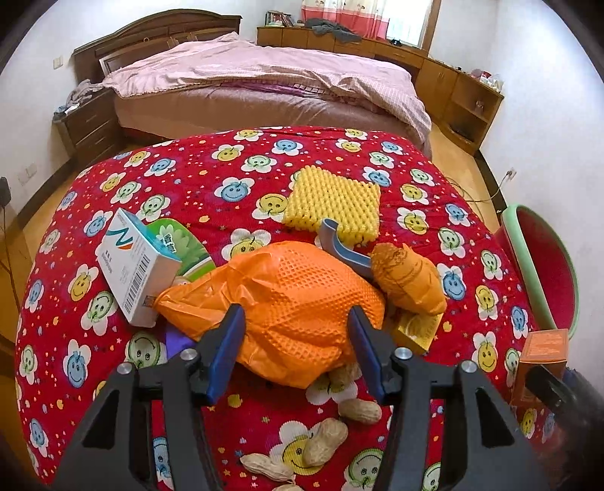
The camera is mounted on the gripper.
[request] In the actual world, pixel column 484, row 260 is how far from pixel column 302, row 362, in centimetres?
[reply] Approximately 22.2cm
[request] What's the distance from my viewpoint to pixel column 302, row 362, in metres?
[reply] Approximately 0.096m
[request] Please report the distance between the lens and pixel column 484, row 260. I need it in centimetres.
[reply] Approximately 19.0cm
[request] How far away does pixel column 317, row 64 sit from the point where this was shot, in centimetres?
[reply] Approximately 101.7cm
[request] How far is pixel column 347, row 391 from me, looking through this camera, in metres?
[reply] Approximately 0.120m
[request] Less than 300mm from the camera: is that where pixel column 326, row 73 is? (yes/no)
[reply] No
